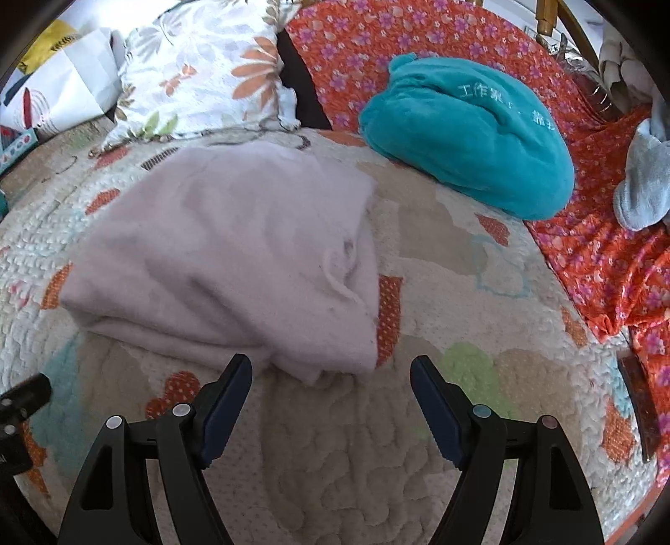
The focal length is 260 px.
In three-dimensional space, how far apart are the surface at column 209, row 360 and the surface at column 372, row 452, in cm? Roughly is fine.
about 10 cm

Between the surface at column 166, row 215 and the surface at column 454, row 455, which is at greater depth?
the surface at column 166, row 215

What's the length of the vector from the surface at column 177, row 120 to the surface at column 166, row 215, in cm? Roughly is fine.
about 38 cm

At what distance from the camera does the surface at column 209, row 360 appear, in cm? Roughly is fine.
about 12 cm

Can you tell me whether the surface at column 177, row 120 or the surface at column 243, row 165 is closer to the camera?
the surface at column 243, row 165

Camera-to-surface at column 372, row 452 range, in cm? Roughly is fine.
about 11 cm

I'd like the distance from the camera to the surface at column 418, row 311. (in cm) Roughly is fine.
about 18 cm

